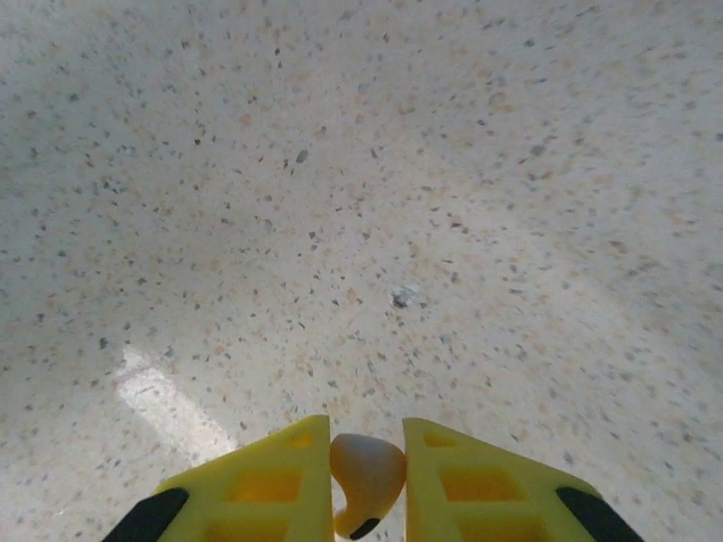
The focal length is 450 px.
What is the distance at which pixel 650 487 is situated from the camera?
0.503ft

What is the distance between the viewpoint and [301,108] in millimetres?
168

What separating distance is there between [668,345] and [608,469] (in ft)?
0.16

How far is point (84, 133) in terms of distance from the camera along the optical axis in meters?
0.17

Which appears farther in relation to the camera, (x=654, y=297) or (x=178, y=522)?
(x=654, y=297)

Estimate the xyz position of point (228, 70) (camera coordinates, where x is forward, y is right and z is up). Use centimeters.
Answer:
(17.0, -5.1, 7.7)

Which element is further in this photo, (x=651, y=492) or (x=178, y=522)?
(x=651, y=492)

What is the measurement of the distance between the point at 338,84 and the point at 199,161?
6.0cm

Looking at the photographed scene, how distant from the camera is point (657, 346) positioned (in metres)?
0.15

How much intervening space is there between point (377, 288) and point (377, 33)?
9.5cm

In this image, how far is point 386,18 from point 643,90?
3.78 inches

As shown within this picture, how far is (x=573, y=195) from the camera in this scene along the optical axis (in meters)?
0.16

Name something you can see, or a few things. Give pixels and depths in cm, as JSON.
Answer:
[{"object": "wireless bluetooth earbuds", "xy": [367, 476], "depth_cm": 8.2}]

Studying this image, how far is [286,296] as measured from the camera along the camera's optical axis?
16.6 centimetres

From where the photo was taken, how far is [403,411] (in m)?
0.16

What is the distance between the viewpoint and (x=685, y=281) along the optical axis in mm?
154

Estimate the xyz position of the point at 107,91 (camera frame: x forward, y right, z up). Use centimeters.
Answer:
(17.4, -10.0, 7.1)

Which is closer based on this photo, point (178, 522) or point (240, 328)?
point (178, 522)
